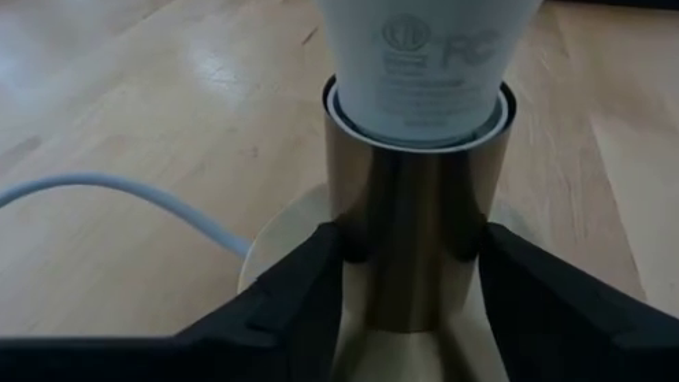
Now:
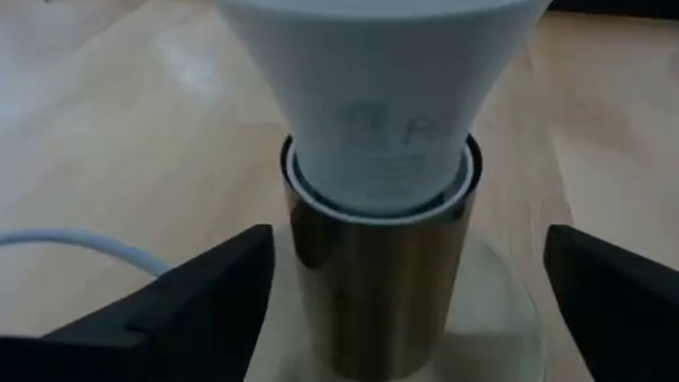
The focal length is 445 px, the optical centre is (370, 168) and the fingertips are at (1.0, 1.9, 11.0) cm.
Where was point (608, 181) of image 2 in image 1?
[649, 162]
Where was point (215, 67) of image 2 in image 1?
[252, 51]
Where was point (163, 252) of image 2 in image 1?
[214, 214]
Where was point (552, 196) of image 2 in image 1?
[592, 173]
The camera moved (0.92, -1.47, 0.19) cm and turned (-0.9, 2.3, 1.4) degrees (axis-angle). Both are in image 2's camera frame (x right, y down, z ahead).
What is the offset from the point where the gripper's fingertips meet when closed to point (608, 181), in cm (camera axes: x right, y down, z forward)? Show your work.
Same point in image 1: (649, 162)
Lens distortion: small
Corrected for the turn = (649, 162) rotated by (0.9, -2.3, -1.4) degrees = (625, 149)
Disparity in y = 149 − 181 = -32 px
Pixels from centre = 149 − 168 = -19 px
Depth = (focal length × move down − pixels from centre × move ahead) ÷ disparity = (445 × (-1.47) − (-19) × 0.19) ÷ (-32) = (-654.15 − (-3.61)) ÷ (-32) = -650.54 ÷ (-32) = 20.3 cm
Right of the camera = (x − centre x) × depth ÷ focal length = (608 − 370) × 20.3 ÷ 445 = 10.9 cm
Down from the camera = (y − centre y) × depth ÷ focal length = (181 − 168) × 20.3 ÷ 445 = 0.6 cm
Offset = (right, down, depth) − fingertips = (10.9, 0.6, 20.3) − (1.0, 1.9, 11.0) = (9.9, -1.3, 9.3) cm
Between the fingers? no
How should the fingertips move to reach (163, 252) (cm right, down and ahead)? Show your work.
Same point in image 1: (214, 214)
Lens distortion: small
Corrected for the turn = (214, 214) rotated by (0.9, -2.3, -1.4) degrees = (195, 212)
Disparity in y = 212 − 252 = -40 px
Pixels from centre = 212 − 168 = 44 px
Depth = (focal length × move down − pixels from centre × move ahead) ÷ disparity = (445 × (-1.47) − 44 × 0.19) ÷ (-40) = (-654.15 − 8.36) ÷ (-40) = -662.51 ÷ (-40) = 16.6 cm
Right of the camera = (x − centre x) × depth ÷ focal length = (163 − 370) × 16.6 ÷ 445 = -7.7 cm
Down from the camera = (y − centre y) × depth ÷ focal length = (252 − 168) × 16.6 ÷ 445 = 3.1 cm
Offset = (right, down, depth) − fingertips = (-7.7, 3.1, 16.6) − (1.0, 1.9, 11.0) = (-8.7, 1.2, 5.6) cm
Between the fingers? no
